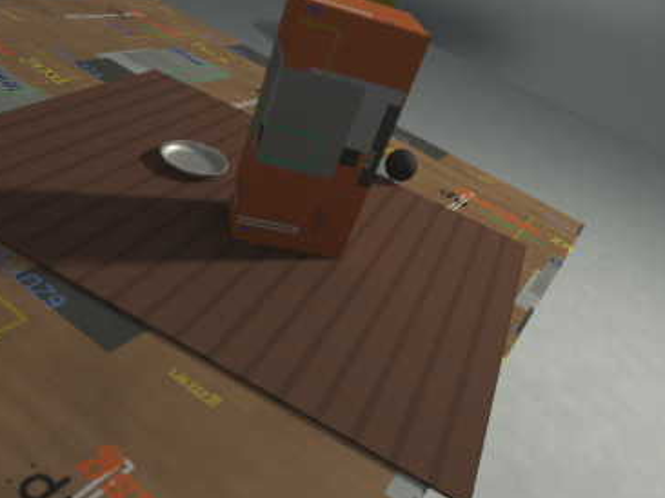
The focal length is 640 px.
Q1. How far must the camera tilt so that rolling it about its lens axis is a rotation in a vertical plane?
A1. ~30°

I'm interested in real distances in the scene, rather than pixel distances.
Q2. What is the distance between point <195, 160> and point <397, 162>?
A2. ~184 mm

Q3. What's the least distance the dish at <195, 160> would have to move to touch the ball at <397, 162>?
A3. ~156 mm

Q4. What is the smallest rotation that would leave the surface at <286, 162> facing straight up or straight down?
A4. ~90°

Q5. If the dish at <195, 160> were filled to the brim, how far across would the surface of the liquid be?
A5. ~49 mm

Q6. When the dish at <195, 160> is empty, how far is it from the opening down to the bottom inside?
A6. ~6 mm

